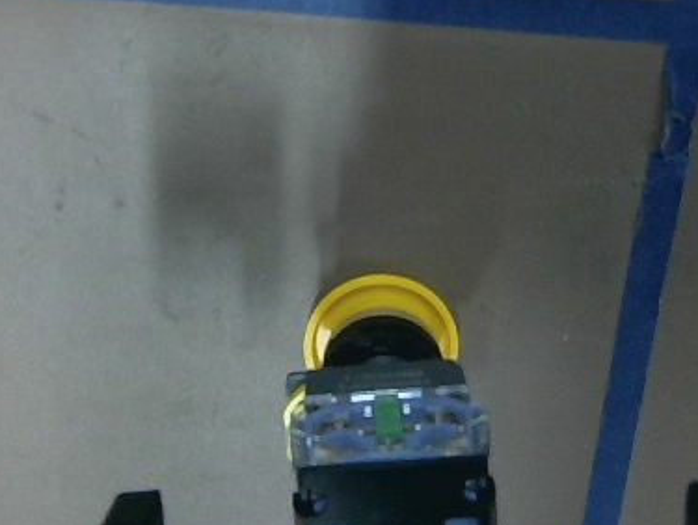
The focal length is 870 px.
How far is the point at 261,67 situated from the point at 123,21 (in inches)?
1.23

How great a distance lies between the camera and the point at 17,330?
21.5 cm

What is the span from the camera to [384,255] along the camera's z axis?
0.682ft

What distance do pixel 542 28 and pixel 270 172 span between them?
0.226 ft

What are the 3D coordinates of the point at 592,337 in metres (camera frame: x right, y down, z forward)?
(0.060, 0.019, 0.217)

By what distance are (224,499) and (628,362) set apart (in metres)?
0.110

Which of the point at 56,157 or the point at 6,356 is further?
the point at 6,356

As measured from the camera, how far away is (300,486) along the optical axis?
155 millimetres

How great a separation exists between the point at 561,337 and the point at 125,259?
10.7 cm

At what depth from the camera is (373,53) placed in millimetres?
189

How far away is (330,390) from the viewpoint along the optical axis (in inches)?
6.47

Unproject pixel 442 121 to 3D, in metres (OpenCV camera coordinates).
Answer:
(0.021, -0.032, 0.195)

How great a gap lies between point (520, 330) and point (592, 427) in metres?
0.034

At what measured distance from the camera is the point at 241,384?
22.1cm

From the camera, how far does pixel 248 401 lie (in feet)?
0.731

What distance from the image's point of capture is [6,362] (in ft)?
0.716

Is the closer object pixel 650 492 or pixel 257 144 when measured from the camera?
pixel 257 144

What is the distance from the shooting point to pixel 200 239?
206mm

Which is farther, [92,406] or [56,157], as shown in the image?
[92,406]

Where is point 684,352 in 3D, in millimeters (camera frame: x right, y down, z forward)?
(84, 22, 219)

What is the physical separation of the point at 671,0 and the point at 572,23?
0.071 ft
